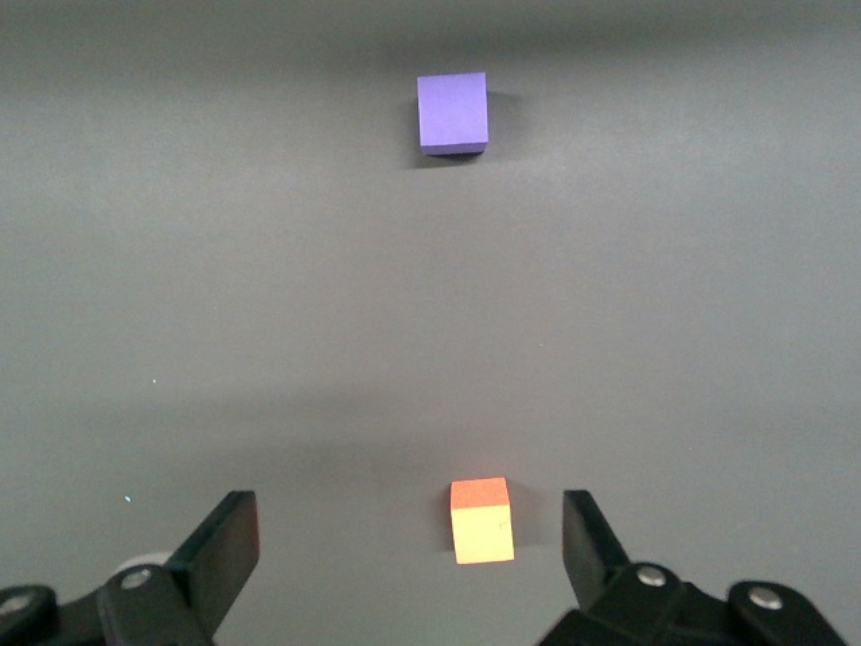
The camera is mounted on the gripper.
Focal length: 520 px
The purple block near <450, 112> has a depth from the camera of 46.7 cm.
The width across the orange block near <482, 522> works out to 6.2 cm.
